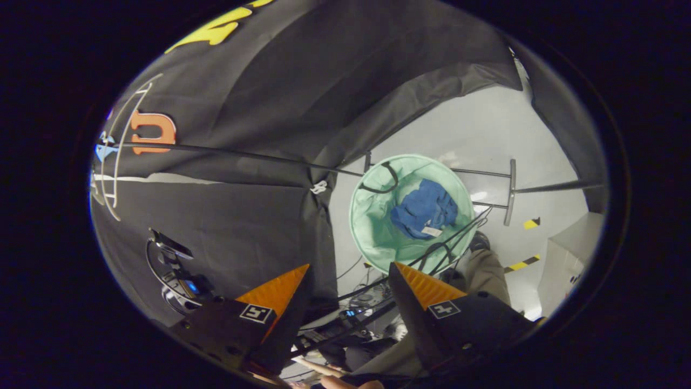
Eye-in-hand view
Input: Which is the closer of the two, the spot at pixel [305, 173] or the clothes at [424, 208]?
Output: The closer one is the clothes at [424, 208].
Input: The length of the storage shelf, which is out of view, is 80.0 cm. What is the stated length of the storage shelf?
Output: 80.0 cm
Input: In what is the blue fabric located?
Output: In the pale green round container
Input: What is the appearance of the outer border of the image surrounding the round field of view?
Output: Black
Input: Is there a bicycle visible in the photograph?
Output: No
